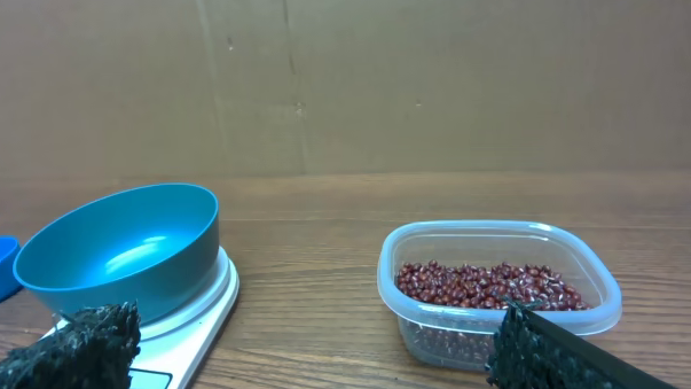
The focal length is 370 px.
* **the blue bowl at (126,250) left or right of hand:** left
* **Vertical end effector aim correction toward the white scale at (178,337) (wrist cam):** down
* **remaining gripper advance to the blue bowl at (126,250):** 25.8 cm
* **the white scale at (178,337) offset from the gripper tips along pointing direction:** 15.8 cm
* **the white scale at (178,337) left-right relation to gripper:** left
